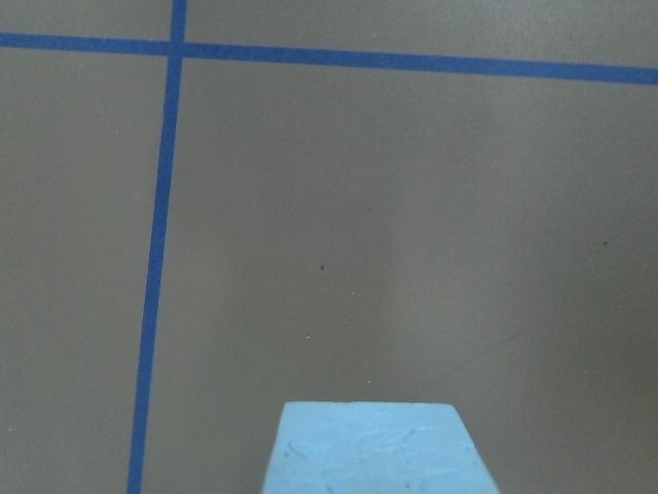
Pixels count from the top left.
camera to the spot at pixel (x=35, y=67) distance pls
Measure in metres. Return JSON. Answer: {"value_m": 0.327}
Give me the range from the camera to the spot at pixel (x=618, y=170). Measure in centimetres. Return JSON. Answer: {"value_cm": 28.8}
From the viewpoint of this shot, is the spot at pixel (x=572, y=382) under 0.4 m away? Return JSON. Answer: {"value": true}
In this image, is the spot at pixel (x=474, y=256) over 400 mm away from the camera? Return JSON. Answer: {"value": false}
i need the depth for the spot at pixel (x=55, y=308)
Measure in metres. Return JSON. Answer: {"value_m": 0.328}
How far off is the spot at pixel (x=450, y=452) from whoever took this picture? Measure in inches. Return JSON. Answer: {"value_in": 5.1}
